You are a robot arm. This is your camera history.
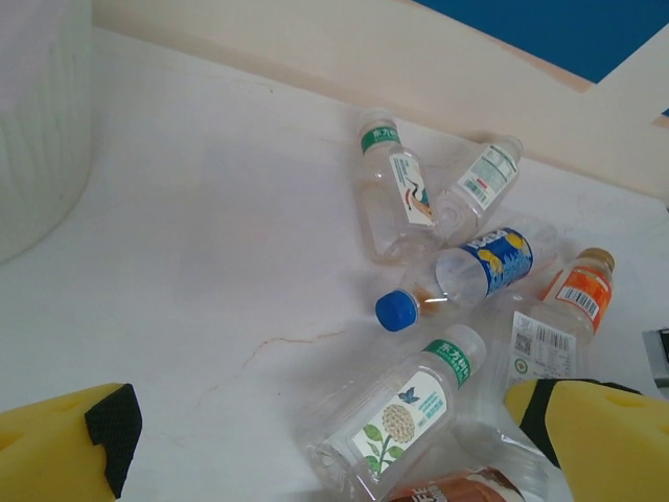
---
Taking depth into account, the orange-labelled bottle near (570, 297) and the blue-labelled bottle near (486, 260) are 5.0 inches apart.
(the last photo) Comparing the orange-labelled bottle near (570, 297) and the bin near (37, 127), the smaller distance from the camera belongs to the bin.
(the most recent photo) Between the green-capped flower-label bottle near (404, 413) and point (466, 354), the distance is 3.4 inches.
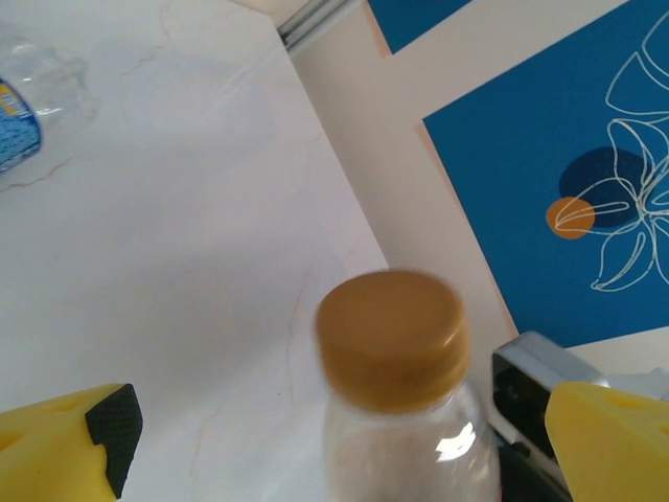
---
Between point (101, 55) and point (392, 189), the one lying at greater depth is point (392, 189).
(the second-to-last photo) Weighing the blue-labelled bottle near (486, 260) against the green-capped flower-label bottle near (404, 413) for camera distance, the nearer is the green-capped flower-label bottle.
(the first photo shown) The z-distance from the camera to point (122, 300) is 11.1 inches.
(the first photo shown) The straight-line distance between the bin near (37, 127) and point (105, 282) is 4.7 inches.
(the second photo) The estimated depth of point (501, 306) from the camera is 25.9 inches.
